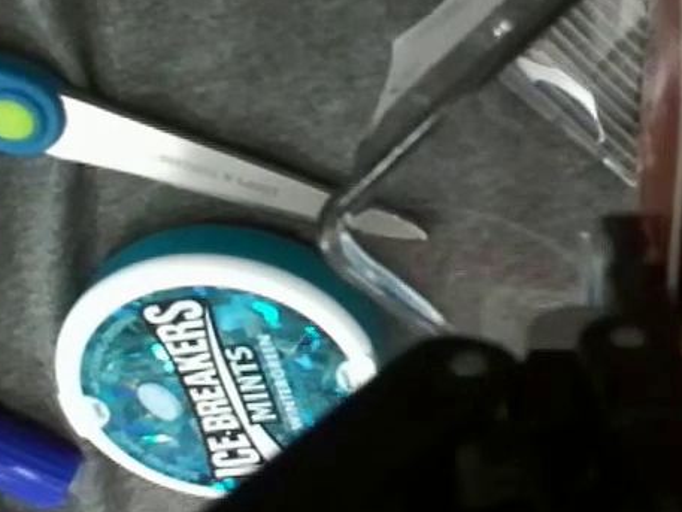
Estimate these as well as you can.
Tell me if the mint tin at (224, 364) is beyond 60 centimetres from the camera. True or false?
False.

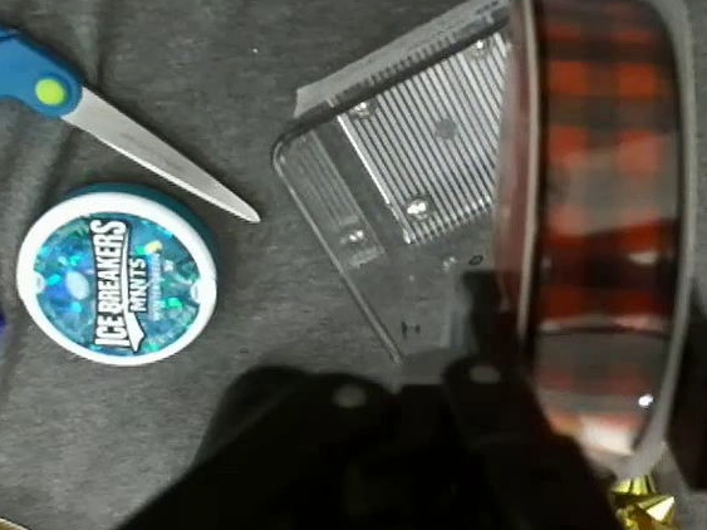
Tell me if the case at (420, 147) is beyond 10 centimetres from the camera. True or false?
True.

